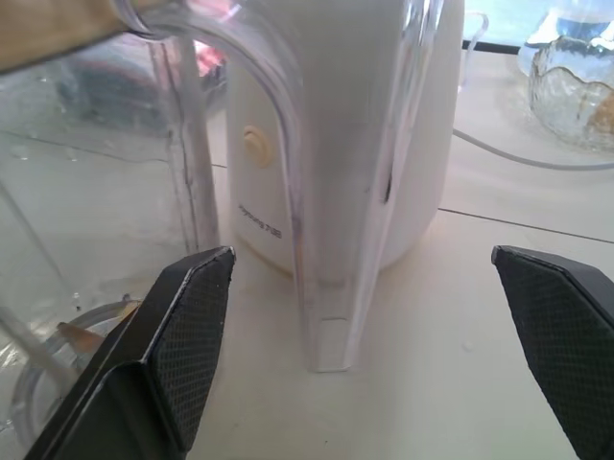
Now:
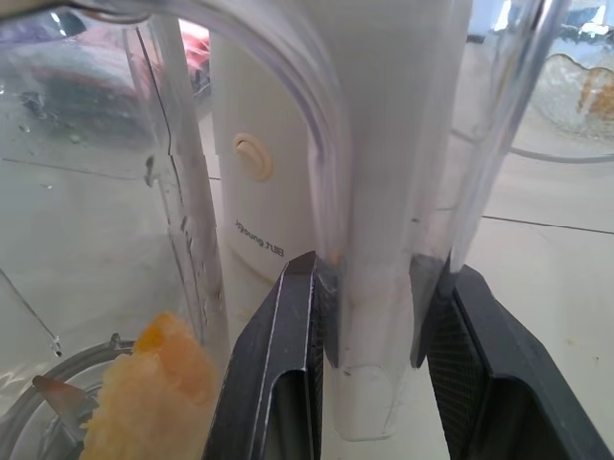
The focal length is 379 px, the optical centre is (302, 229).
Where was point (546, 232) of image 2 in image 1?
[532, 233]
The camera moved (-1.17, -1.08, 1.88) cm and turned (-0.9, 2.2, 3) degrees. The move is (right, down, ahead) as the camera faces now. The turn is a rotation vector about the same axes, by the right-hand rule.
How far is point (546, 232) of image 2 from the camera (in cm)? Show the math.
Match in image 1: (532, 233)
Lens distortion: small
Corrected for the turn = (532, 233) rotated by (0.9, -2.2, -3) degrees = (512, 216)
Disparity in x = 512 − 546 = -34 px
Pixels from centre = 512 − 302 = 210 px
Depth = (focal length × move right − pixels from centre × move ahead) / disparity = (379 × (-1.17) − 210 × 1.88) / (-34) = (-443.43 − 394.8) / (-34) = -838.23 / (-34) = 24.7 cm
